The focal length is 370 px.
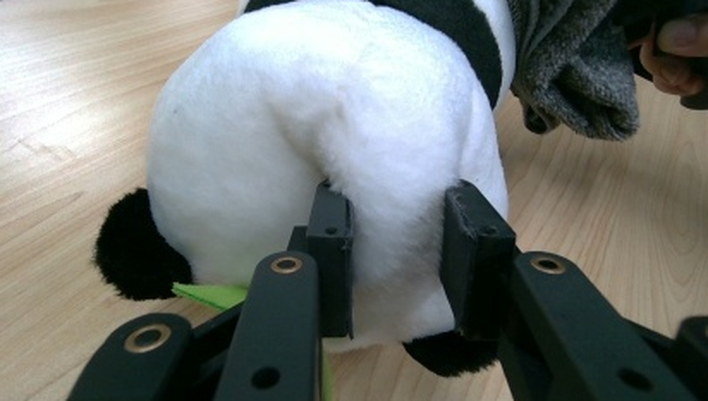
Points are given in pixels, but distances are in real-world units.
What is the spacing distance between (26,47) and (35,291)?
0.18 meters

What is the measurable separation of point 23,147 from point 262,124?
0.16 m

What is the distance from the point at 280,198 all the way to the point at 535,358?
0.229ft

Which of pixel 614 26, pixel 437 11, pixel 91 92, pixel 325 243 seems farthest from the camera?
pixel 91 92

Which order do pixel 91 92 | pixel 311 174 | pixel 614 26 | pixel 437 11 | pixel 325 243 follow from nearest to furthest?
pixel 325 243, pixel 311 174, pixel 437 11, pixel 614 26, pixel 91 92

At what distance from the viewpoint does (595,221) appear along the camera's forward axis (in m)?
0.25

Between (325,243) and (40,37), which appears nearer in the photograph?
(325,243)

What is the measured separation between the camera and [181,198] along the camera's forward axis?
0.399 ft

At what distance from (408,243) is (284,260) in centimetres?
3.5

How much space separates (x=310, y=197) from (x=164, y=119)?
4.8 centimetres

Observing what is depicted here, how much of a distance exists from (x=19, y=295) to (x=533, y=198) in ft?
0.91

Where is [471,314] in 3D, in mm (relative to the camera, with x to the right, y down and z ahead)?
(26, 25, 81)

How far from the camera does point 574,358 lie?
0.165ft

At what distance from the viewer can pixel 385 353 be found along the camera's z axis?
0.16 meters

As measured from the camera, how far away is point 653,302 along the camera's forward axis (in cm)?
21.5

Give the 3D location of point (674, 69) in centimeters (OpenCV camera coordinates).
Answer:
(19.7, -8.0, 22.7)

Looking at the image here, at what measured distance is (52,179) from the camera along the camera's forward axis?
0.18 metres

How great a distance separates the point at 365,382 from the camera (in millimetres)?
151

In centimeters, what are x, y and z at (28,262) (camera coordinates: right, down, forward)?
(-13.5, 2.6, 15.3)

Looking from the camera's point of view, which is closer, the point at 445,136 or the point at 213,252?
the point at 445,136

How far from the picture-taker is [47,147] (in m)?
0.19

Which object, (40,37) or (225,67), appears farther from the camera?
(40,37)

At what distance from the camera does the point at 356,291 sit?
0.328ft
